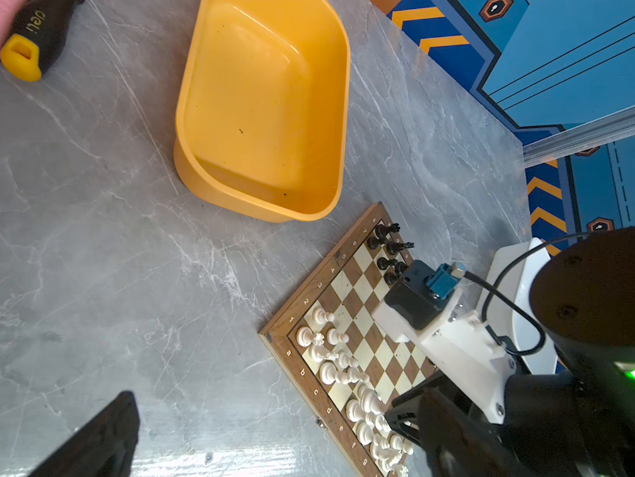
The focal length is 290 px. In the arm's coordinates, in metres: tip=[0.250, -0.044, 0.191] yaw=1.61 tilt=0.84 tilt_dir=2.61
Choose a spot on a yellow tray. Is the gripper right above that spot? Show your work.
Yellow tray: at (263, 98)
Going straight down, the gripper lands at: (165, 348)
Error right in the picture ≈ 0.085 m
Error up in the picture ≈ 0.252 m
Picture right, in the arm's axes = (cos(yaw), sin(yaw)) = (cos(1.61), sin(1.61)) = (-0.039, 0.999)
Picture up, in the arm's axes = (-sin(yaw), cos(yaw)) = (-0.999, -0.039)
Move = error right * picture right + error up * picture up = 0.085 * (-0.039, 0.999) + 0.252 * (-0.999, -0.039) = (-0.255, 0.075) m
Goal = tip + move = (0.250, -0.044) + (-0.255, 0.075) = (-0.005, 0.031) m
Distance to move = sqrt((-0.255)^2 + 0.075^2) = 0.266 m
Lined up (within 0.02 m)? 0.266 >= 0.02, so no
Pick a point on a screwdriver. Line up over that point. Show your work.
Screwdriver: at (33, 48)
Going straight down, the gripper lands at: (165, 348)
Error right in the picture ≈ -0.110 m
Error up in the picture ≈ 0.198 m
Picture right, in the arm's axes = (cos(yaw), sin(yaw)) = (cos(1.61), sin(1.61)) = (-0.039, 0.999)
Picture up, in the arm's axes = (-sin(yaw), cos(yaw)) = (-0.999, -0.039)
Move = error right * picture right + error up * picture up = -0.110 * (-0.039, 0.999) + 0.198 * (-0.999, -0.039) = (-0.194, -0.118) m
Goal = tip + move = (0.250, -0.044) + (-0.194, -0.118) = (0.056, -0.162) m
Distance to move = sqrt((-0.194)^2 + (-0.118)^2) = 0.227 m
Lined up to begin with (within 0.02 m)? 0.227 >= 0.02, so no
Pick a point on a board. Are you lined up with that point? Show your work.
Board: at (346, 287)
Going straight down, the gripper lands at: (165, 348)
Error right in the picture ≈ 0.194 m
Error up in the picture ≈ 0.053 m
Picture right, in the arm's axes = (cos(yaw), sin(yaw)) = (cos(1.61), sin(1.61)) = (-0.039, 0.999)
Picture up, in the arm's axes = (-sin(yaw), cos(yaw)) = (-0.999, -0.039)
Move = error right * picture right + error up * picture up = 0.194 * (-0.039, 0.999) + 0.053 * (-0.999, -0.039) = (-0.061, 0.192) m
Goal = tip + move = (0.250, -0.044) + (-0.061, 0.192) = (0.189, 0.148) m
Distance to move = sqrt((-0.061)^2 + 0.192^2) = 0.201 m
Lined up (within 0.02 m)? 0.201 >= 0.02, so no
